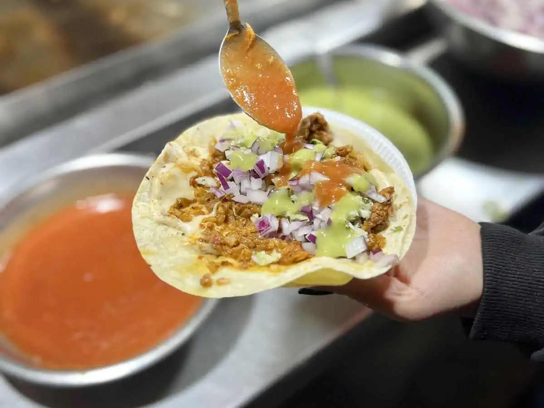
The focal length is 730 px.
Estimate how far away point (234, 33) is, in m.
0.416
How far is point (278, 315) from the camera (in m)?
0.496
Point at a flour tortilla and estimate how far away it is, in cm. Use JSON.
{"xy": [182, 237], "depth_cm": 39.1}
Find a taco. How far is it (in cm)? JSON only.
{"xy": [269, 209], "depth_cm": 38.8}
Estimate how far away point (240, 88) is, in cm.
40.9
